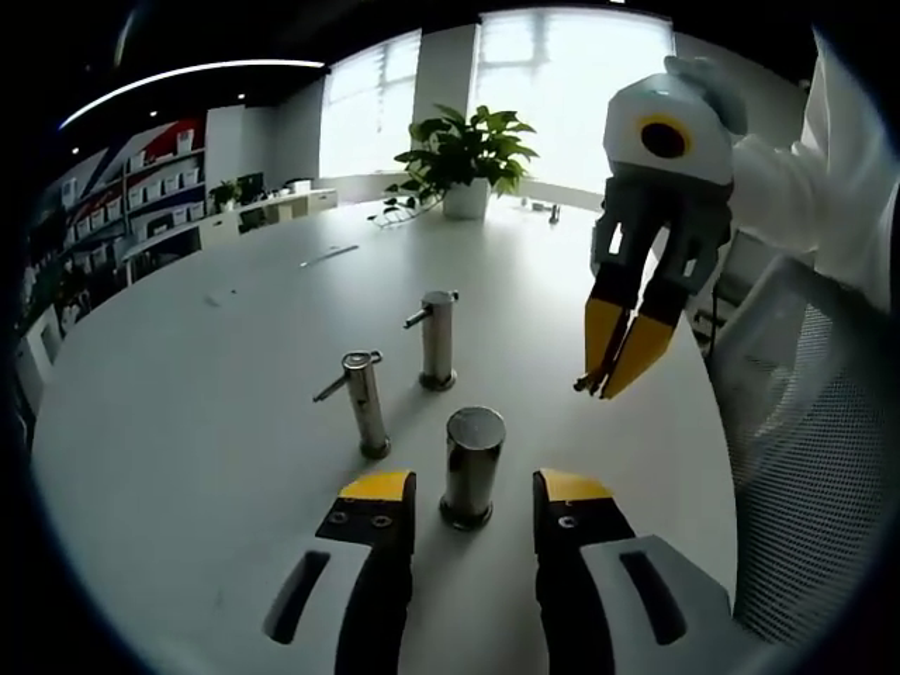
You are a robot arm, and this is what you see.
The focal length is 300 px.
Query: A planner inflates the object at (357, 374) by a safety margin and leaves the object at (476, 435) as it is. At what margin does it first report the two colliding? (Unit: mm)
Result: 44
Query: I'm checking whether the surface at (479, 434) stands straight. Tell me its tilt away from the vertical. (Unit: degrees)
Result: 89
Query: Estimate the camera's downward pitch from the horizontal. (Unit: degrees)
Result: 32
